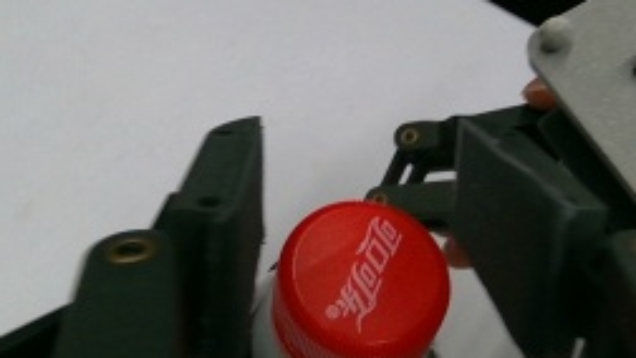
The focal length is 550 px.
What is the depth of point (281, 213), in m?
0.322
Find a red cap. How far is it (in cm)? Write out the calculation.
Position in the image: (362, 283)
Endpoints: (281, 259), (432, 334)
Size in the image = √((432 - 281)² + (334 - 259)²) = 169 px
Real size ≈ 3.1 cm
Distance from the camera = focal length × real size / size in the image = 550 × 3.1 / 169 = 10.1 cm
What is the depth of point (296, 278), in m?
0.099
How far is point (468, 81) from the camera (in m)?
0.424
